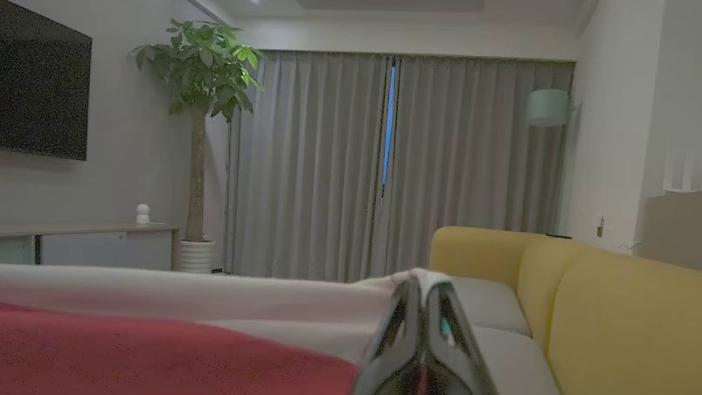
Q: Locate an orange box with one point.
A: no orange box visible
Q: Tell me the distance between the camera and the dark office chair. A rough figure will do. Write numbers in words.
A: no dark office chair in view
